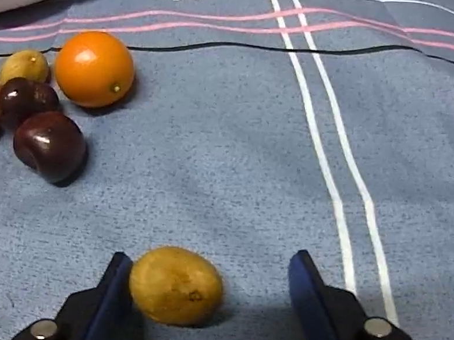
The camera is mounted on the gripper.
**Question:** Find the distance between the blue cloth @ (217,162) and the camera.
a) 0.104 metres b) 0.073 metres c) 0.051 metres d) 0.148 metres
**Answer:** d

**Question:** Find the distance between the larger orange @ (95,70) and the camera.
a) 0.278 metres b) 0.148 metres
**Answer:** b

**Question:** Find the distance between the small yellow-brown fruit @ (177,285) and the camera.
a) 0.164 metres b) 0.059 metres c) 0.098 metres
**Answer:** c

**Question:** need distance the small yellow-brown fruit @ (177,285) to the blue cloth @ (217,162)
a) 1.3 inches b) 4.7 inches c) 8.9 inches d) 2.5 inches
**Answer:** d

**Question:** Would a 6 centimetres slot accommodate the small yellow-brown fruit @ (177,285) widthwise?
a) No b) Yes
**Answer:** b

